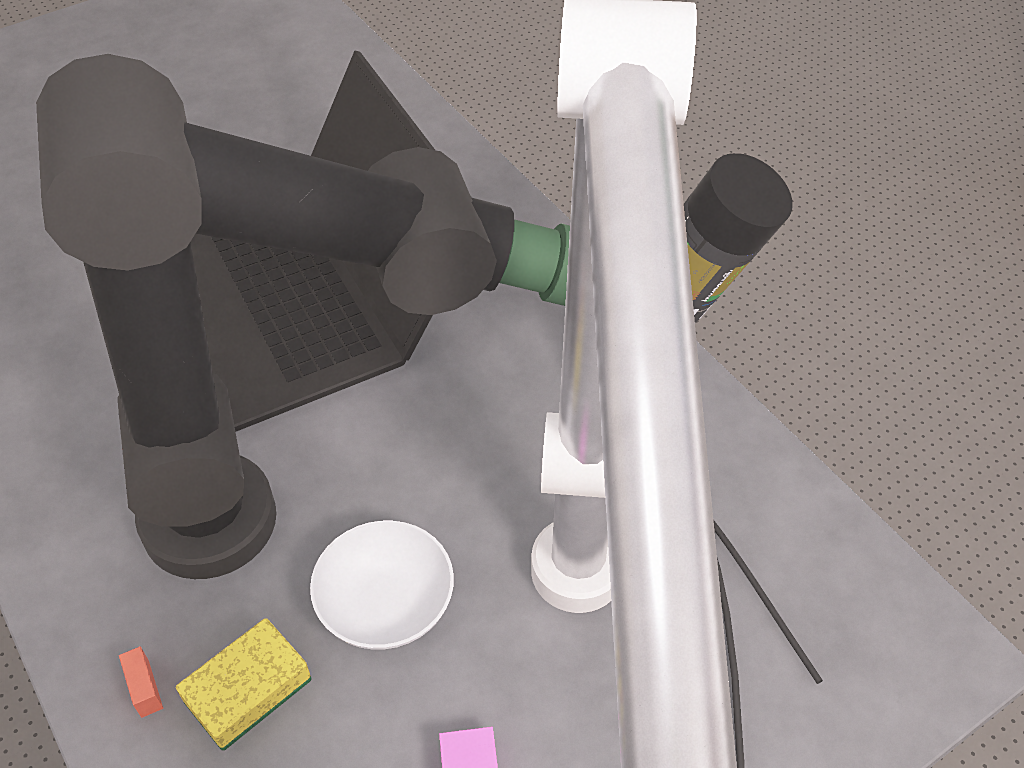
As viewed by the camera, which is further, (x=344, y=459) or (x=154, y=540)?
(x=344, y=459)

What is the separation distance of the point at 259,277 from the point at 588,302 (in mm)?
648

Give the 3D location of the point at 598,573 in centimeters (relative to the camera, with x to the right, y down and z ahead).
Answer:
(8.0, 17.5, 101.1)

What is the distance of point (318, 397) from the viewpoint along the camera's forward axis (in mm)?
1180

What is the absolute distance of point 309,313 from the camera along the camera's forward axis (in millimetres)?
1246

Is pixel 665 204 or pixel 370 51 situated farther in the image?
pixel 370 51

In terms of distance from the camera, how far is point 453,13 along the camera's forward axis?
276.0 cm

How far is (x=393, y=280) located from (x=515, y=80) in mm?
1784

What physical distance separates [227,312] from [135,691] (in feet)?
1.512

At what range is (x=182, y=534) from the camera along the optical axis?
1034 mm

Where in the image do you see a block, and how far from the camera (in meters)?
[140,682], 0.950 meters

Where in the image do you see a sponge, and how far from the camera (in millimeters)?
[244,683], 944 millimeters

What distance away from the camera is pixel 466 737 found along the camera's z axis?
0.921m

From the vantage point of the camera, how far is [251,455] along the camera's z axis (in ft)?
3.732

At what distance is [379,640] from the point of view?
0.995m

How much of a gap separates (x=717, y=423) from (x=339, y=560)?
0.421m

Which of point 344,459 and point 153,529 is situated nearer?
point 153,529

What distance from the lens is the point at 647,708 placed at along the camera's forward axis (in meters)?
0.477

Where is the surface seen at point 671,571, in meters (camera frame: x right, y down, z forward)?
(0.072, 0.085, 0.495)
